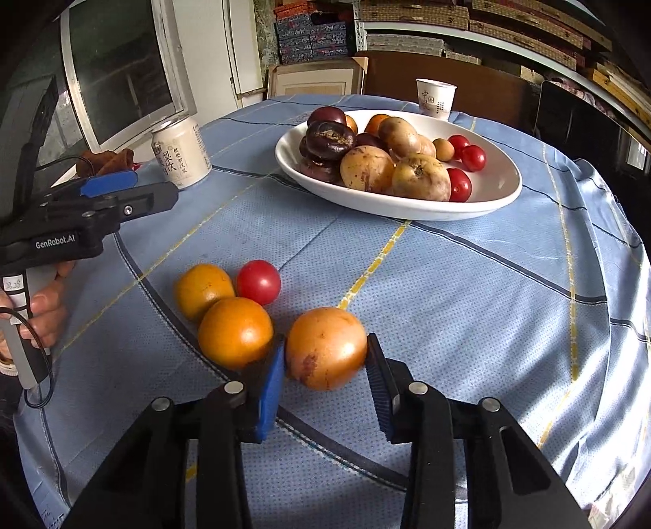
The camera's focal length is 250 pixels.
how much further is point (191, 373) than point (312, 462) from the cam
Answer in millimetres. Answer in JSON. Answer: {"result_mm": 30}
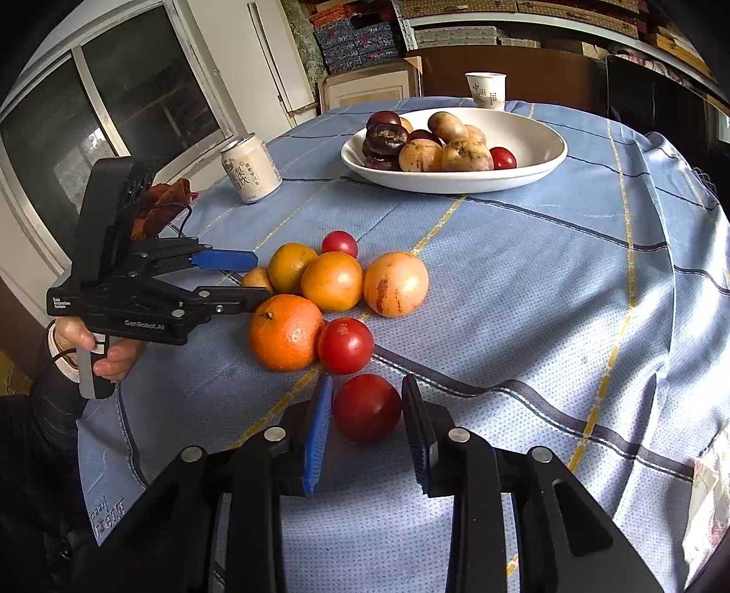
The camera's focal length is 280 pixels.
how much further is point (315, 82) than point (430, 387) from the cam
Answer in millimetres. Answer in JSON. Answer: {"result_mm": 1130}
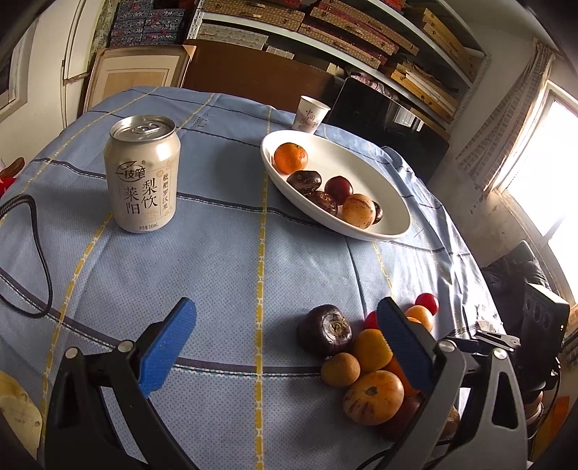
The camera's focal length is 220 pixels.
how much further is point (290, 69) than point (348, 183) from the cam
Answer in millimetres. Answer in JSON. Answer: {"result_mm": 691}
